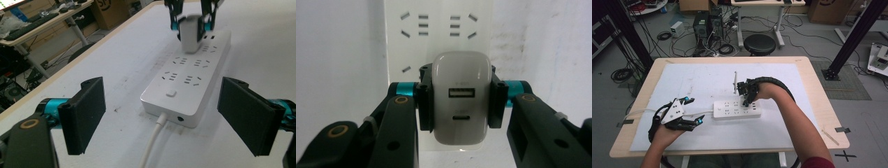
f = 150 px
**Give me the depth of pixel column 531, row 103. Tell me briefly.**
The depth is 2.8in.

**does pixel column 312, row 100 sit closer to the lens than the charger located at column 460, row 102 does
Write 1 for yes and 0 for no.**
0

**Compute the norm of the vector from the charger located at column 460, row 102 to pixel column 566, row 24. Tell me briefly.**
About 5.9in, straight-line.

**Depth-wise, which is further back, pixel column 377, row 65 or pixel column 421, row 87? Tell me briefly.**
It's pixel column 377, row 65.

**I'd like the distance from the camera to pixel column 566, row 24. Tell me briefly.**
Around 6.0in.

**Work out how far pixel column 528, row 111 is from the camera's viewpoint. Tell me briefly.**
It's roughly 2.6in from the lens.

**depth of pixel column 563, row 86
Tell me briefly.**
That's 6.5in.

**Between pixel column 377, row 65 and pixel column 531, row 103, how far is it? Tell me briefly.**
They're about 5.5in apart.

